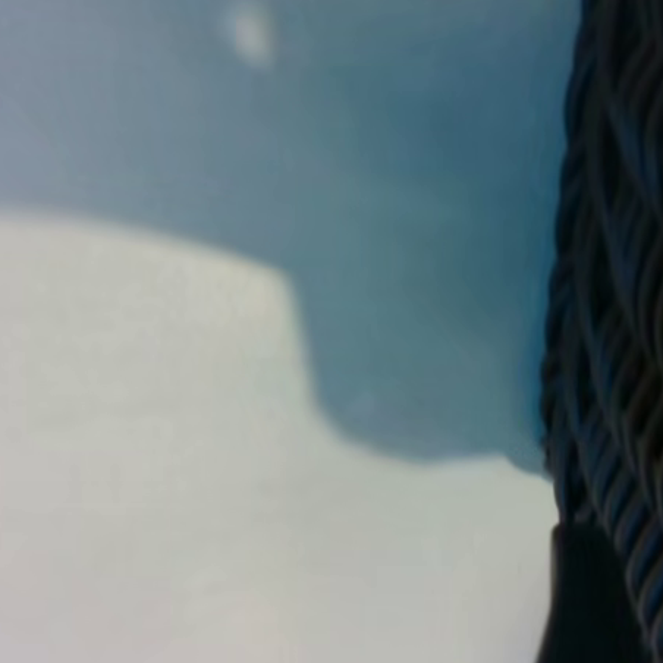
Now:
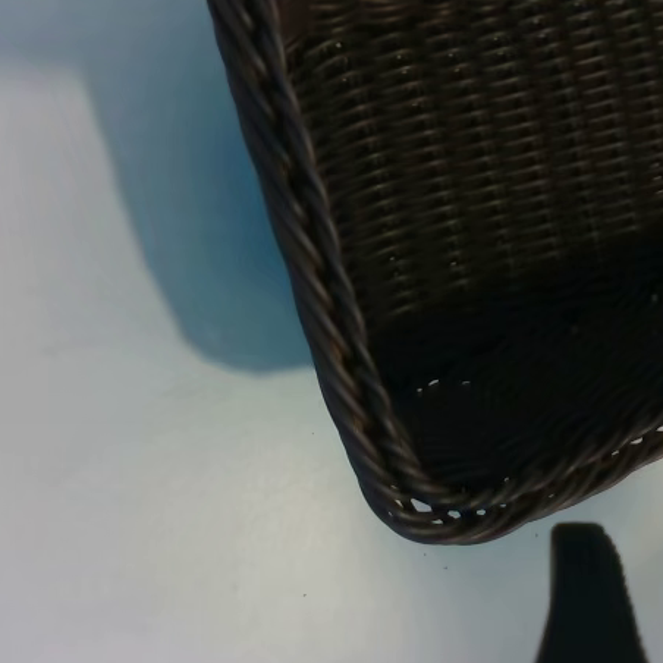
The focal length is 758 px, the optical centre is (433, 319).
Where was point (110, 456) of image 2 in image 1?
out of view
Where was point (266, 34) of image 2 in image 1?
moved
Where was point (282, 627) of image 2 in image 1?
out of view
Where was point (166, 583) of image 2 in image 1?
out of view
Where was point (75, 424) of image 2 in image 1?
out of view
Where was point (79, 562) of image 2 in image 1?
out of view
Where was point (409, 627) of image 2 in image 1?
out of view
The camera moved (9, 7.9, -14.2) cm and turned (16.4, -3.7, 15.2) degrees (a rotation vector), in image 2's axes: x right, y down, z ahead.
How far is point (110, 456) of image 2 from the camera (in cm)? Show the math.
Same point in image 1: out of view, so can't triangulate
Estimated depth ≈ 19.3 cm
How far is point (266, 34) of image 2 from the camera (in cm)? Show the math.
Same point in image 1: it moved, so can't triangulate
Estimated depth ≈ 14.2 cm
